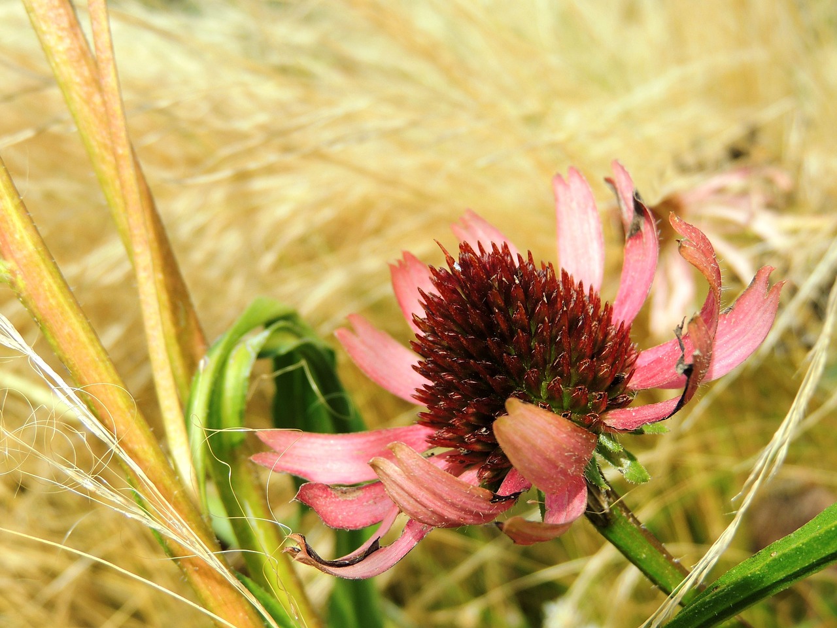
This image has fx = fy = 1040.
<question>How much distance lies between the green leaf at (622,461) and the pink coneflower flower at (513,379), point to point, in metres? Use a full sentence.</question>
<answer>The estimated distance from the pink coneflower flower at (513,379) to the green leaf at (622,461) is 0.024 metres.</answer>
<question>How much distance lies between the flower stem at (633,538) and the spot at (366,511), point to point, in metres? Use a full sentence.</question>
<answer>The estimated distance from the spot at (366,511) to the flower stem at (633,538) is 0.037 metres.</answer>
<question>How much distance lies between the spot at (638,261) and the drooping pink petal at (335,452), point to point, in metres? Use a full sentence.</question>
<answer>The estimated distance from the drooping pink petal at (335,452) to the spot at (638,261) is 0.054 metres.</answer>
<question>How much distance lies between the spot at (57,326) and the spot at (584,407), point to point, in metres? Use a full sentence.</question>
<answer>The estimated distance from the spot at (584,407) to the spot at (57,326) is 0.073 metres.</answer>
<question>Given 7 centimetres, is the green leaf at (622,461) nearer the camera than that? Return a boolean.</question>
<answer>False</answer>
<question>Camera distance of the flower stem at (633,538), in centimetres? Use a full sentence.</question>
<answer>In camera coordinates, the flower stem at (633,538) has a depth of 13.6 centimetres.</answer>
